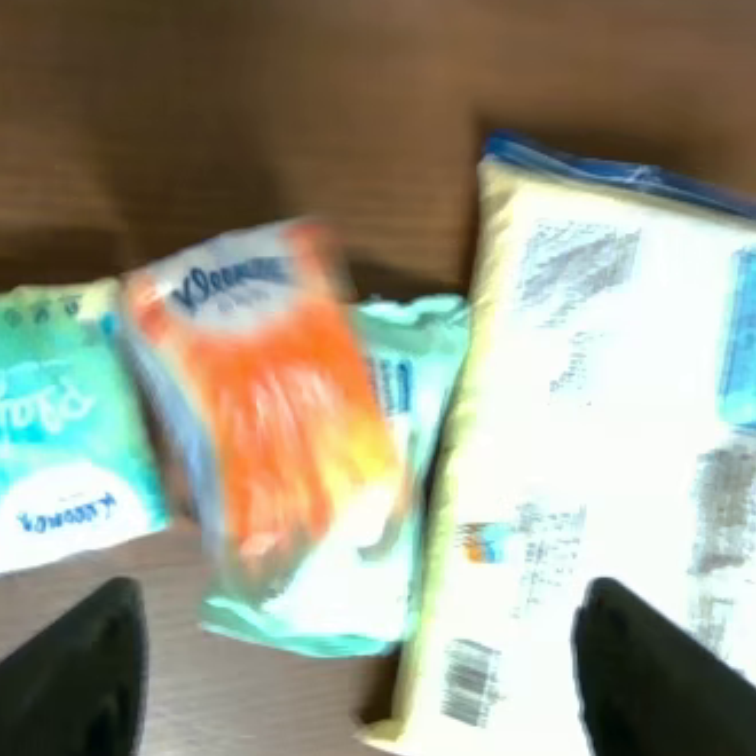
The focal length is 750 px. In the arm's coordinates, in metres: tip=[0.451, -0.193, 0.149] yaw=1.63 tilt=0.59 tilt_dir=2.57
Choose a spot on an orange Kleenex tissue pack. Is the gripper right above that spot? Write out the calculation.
Orange Kleenex tissue pack: at (243, 335)
Where the gripper would land: (189, 481)
Gap right in the picture ≈ 0.012 m
Gap up in the picture ≈ 0.041 m
Picture right, in the arm's axes = (cos(yaw), sin(yaw)) = (cos(1.63), sin(1.63)) = (-0.059, 0.998)
Picture up, in the arm's axes = (-sin(yaw), cos(yaw)) = (-0.998, -0.059)
Move = gap right * picture right + gap up * picture up = 0.012 * (-0.059, 0.998) + 0.041 * (-0.998, -0.059) = (-0.042, 0.010) m
New position = tip + move = (0.451, -0.193) + (-0.042, 0.010) = (0.409, -0.183) m
Length of the move = sqrt((-0.042)^2 + 0.010^2) = 0.043 m
Lined up (within 0.02 m)? 0.043 >= 0.02, so no
